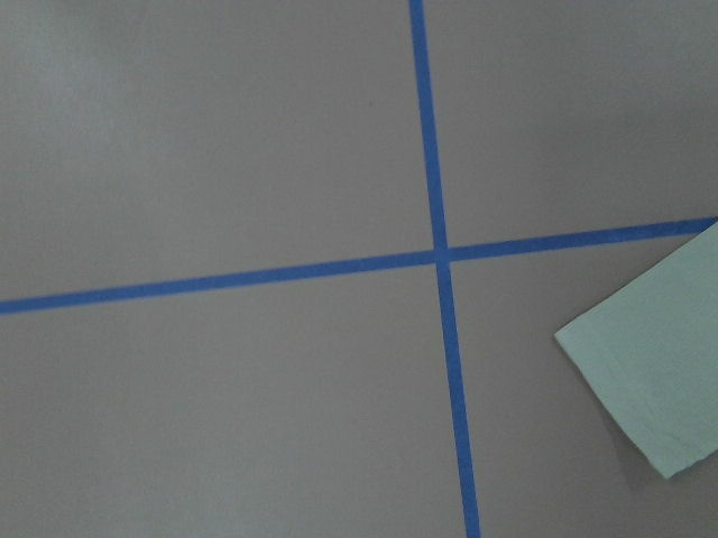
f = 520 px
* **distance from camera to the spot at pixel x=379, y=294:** 0.37 m
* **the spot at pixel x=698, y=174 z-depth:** 0.36 m
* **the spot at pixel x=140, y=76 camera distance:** 0.39 m
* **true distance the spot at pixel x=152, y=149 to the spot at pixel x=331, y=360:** 0.20 m
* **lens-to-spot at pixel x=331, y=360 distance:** 0.37 m
